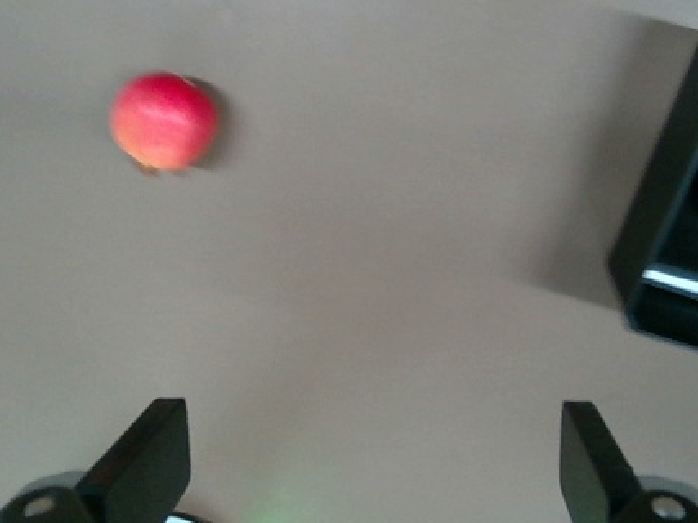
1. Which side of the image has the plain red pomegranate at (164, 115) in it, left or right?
left
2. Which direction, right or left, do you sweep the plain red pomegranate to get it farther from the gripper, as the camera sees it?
left
